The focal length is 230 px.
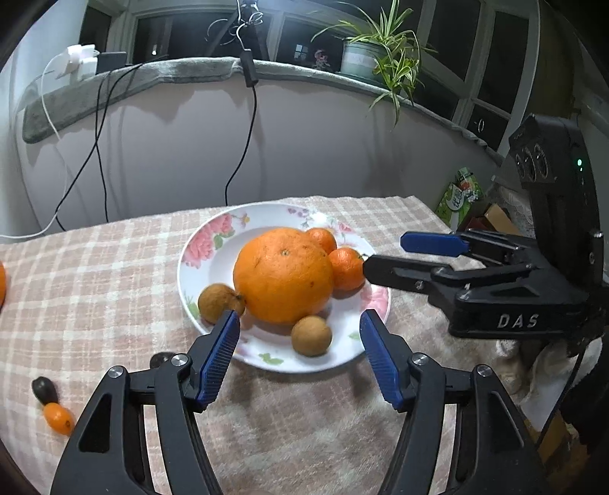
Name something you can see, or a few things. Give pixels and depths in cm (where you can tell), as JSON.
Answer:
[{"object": "dark fruit", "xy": [45, 389]}, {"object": "green packet", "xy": [459, 198], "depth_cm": 64.3}, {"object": "potted plant", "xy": [381, 53]}, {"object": "kumquat", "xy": [59, 418]}, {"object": "pink checked cloth", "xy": [95, 289]}, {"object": "floral white plate", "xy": [213, 263], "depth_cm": 19.1}]

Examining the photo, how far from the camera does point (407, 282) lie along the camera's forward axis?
0.366 feet

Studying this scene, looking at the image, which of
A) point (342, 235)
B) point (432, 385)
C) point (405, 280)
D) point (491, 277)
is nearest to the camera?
point (432, 385)

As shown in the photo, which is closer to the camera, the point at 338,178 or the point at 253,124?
the point at 253,124

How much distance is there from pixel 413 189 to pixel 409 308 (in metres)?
0.538

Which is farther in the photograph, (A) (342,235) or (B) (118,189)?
(B) (118,189)

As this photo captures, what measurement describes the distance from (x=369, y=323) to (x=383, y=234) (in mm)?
228

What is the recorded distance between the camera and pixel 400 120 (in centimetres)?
44.9

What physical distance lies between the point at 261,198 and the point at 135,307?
36.1cm

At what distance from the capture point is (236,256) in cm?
21.2

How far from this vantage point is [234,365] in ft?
0.489

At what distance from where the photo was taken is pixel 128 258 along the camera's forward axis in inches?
7.59

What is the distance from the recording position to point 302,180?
48.4 cm

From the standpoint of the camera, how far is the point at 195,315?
13.7 centimetres

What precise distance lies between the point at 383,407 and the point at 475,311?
0.375 feet

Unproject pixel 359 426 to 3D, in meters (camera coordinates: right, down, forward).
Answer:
(0.041, 0.120, 0.126)

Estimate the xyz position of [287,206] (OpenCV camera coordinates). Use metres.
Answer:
(-0.014, -0.051, 0.250)

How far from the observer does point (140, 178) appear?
1.104ft
